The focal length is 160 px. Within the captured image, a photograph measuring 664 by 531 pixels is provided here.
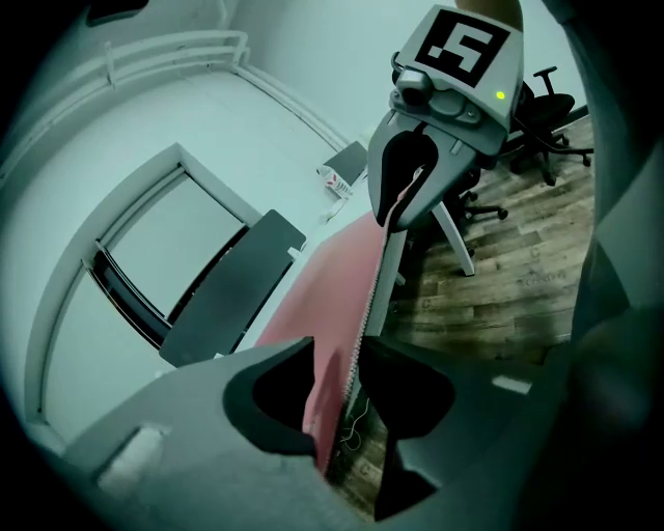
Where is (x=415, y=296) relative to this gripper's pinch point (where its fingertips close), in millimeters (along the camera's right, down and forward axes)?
(545, 180, 865)

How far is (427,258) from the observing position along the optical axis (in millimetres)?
1085

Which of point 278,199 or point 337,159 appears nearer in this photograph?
point 278,199

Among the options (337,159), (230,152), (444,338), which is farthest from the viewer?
(337,159)

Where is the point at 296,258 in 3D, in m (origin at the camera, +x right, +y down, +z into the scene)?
(-0.175, -0.013, 0.723)

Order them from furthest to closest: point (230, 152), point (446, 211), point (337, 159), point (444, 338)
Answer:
point (337, 159) > point (230, 152) > point (444, 338) > point (446, 211)

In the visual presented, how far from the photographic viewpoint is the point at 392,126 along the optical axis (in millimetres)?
115

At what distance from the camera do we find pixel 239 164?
740 millimetres

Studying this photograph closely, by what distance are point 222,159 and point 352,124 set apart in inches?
50.77

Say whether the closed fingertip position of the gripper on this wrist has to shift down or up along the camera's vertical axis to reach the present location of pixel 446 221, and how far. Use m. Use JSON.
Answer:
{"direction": "up", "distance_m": 0.228}

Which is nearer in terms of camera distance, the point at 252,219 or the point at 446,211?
the point at 446,211

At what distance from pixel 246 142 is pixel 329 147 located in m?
0.760

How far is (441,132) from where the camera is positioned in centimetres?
8.7

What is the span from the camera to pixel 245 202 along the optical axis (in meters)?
0.729

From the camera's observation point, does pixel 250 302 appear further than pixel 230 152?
No

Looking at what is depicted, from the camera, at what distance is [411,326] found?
33.83 inches

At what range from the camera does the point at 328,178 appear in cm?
64.1

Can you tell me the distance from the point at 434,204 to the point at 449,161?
39 mm

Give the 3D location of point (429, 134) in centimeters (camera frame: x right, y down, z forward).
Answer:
(7.9, -10.5, 9.6)

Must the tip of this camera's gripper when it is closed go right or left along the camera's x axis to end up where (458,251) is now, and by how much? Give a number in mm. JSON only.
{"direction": "right", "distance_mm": 618}

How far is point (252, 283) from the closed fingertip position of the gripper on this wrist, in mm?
595

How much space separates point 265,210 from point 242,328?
58.5 centimetres

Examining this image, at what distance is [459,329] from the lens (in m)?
0.626

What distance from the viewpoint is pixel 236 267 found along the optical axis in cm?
57.0

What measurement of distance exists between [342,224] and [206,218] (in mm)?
827

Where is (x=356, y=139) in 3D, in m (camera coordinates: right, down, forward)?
(0.237, -1.268, 1.373)

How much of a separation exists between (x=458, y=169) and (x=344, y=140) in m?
1.689
